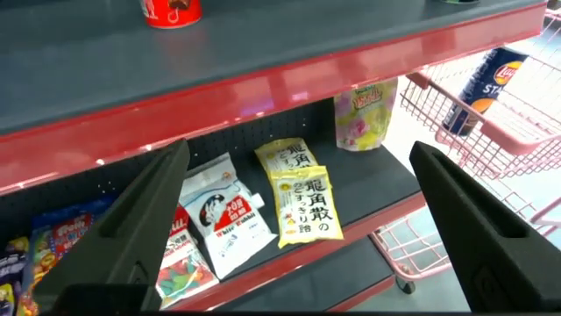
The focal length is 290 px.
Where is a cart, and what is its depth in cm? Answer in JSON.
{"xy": [509, 148], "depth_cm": 49.8}
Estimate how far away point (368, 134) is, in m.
0.725
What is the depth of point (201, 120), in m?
0.253
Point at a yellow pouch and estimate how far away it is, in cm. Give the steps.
Position in the image: (307, 211)
Endpoints: (276, 209), (332, 201)
Apparent size = sqrt((332 - 276)^2 + (209 - 201)^2) = 57 px
Physical size ≈ 12.2 cm
Depth = focal length * physical size / apparent size = 290 * 12.2 / 57 = 62.1 cm
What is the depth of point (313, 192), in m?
0.636
